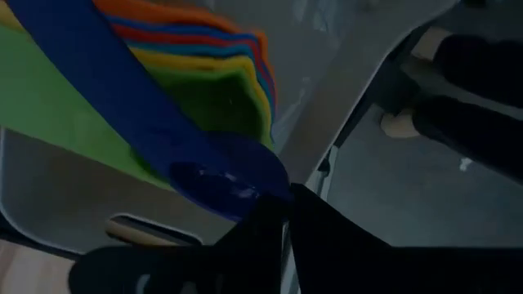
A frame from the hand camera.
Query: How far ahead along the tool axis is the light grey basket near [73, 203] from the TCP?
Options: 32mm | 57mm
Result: 32mm
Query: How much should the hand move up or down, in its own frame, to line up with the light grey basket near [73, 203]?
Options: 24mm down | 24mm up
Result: 24mm down
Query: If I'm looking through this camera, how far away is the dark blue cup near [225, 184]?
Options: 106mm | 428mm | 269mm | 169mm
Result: 106mm
